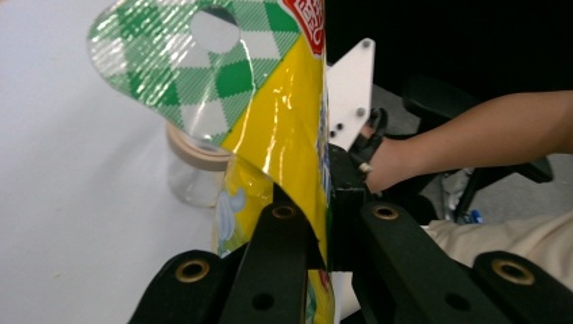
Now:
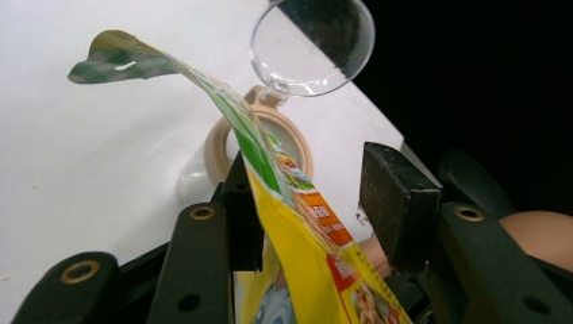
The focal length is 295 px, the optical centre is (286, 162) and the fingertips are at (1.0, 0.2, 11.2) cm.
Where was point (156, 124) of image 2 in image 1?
[137, 140]
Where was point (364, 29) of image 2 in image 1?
out of view
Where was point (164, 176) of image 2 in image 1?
[155, 175]
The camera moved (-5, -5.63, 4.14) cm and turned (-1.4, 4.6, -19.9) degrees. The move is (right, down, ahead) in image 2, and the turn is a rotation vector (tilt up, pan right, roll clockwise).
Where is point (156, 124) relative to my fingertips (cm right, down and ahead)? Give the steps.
Match in image 1: (137, 140)
Lens distortion: small
Without the rotation = (137, 140) rotated by (1.4, -4.6, 19.9) degrees = (124, 76)
Disparity in y = 76 − 124 = -48 px
Pixels from centre = 76 − 162 = -86 px
Depth = (focal length × move down − pixels from centre × move ahead) ÷ disparity = (295 × (-5.63) − (-86) × 4.14) ÷ (-48) = (-1660.85 − (-356.04)) ÷ (-48) = -1304.81 ÷ (-48) = 27.2 cm
Right of the camera ≈ -12.1 cm
Down from the camera ≈ -3.5 cm
From the fingertips = (right, down, depth) − fingertips = (-12.1, -3.5, 27.2) − (1.0, 0.2, 11.2) = (-13.1, -3.7, 16.0) cm
Between the fingers? no
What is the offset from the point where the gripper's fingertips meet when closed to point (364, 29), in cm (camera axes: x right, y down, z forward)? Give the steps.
Match in image 1: out of view, so can't triangulate
Estimated depth ≈ 18.6 cm
Right of the camera = (x − centre x) × depth ÷ focal length = (364 − 286) × 18.6 ÷ 295 = 4.9 cm
Down from the camera = (y − centre y) × depth ÷ focal length = (29 − 162) × 18.6 ÷ 295 = -8.4 cm
From the fingertips = (right, down, depth) − fingertips = (4.9, -8.4, 18.6) − (1.0, 0.2, 11.2) = (3.9, -8.6, 7.4) cm
Between the fingers? no
